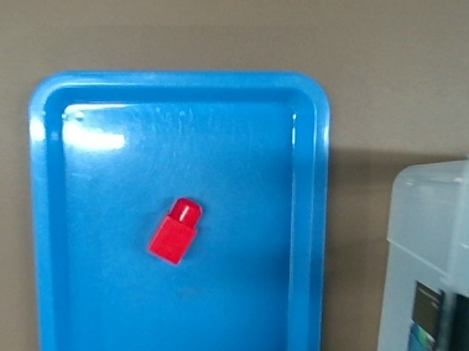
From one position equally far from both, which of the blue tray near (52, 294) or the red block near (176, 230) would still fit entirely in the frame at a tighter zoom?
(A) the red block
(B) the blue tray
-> (A) the red block
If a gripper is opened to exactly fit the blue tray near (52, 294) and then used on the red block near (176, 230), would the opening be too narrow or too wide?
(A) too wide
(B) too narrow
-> (A) too wide
